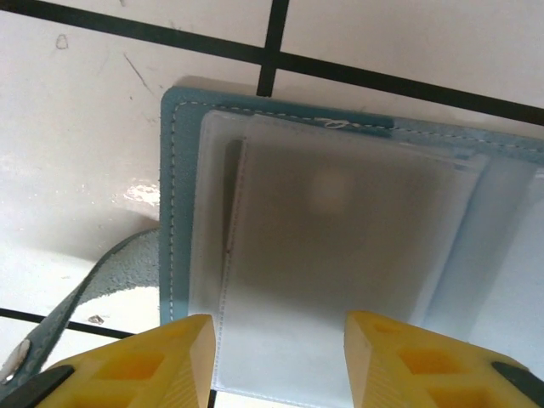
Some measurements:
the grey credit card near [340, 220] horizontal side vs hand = right
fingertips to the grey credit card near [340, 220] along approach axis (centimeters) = 1
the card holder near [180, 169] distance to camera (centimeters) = 9
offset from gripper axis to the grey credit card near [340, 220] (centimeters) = 2 to the right / 3 up
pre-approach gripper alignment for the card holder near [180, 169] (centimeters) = 3 to the left / 4 up
